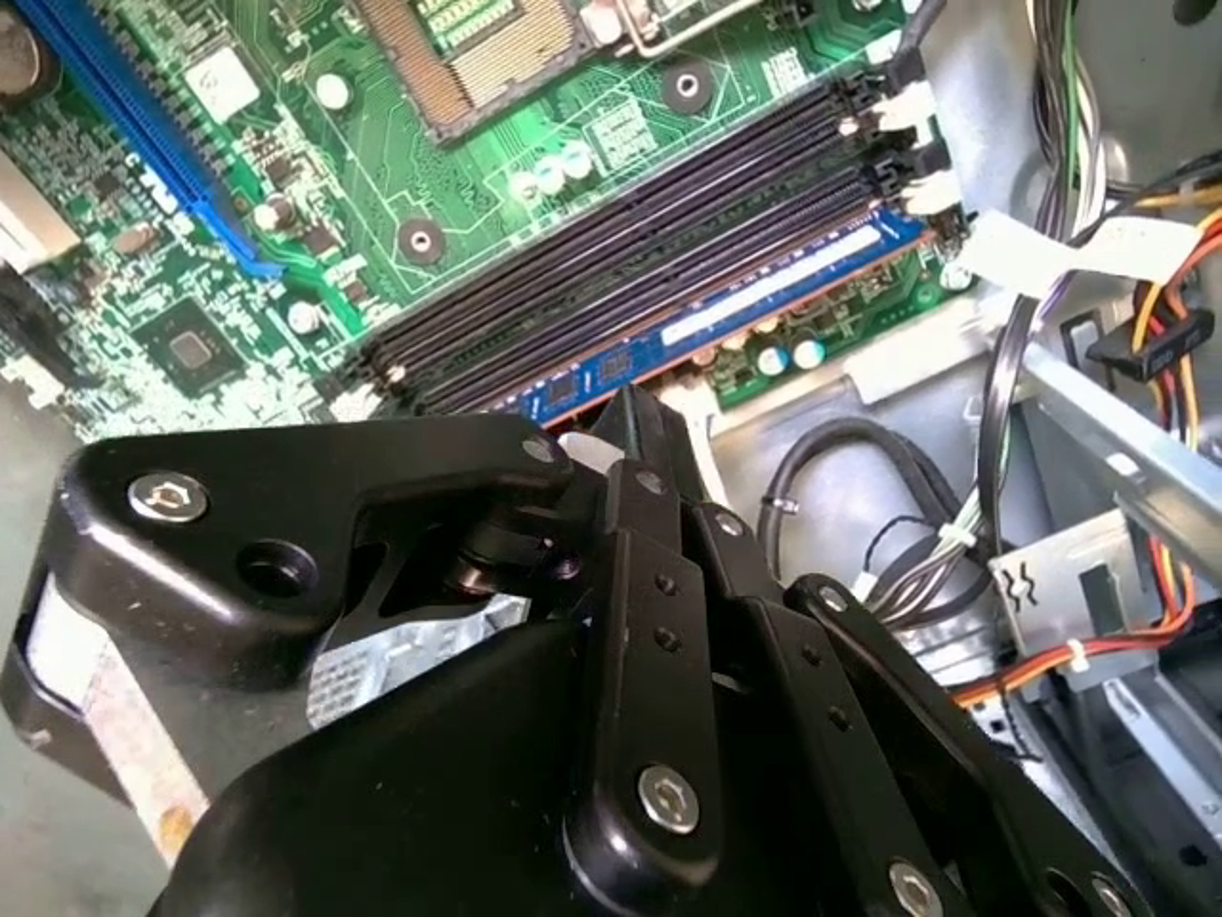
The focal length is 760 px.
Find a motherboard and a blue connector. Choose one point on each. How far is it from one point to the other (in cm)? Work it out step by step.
Motherboard: pixel (287, 211), depth ~ 18.4 cm
Blue connector: pixel (184, 170), depth ~ 17.4 cm
Gap across the image ~ 2.1 cm
Depth gap = 18.4 - 17.4 = 1.0 cm
Straight-line distance = sqrt(gap across the image**2 + depth gap**2) = sqrt(2.1**2 + 1.0**2) = 2.3 cm
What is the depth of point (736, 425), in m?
0.23
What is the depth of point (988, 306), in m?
0.21
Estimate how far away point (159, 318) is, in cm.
19.8
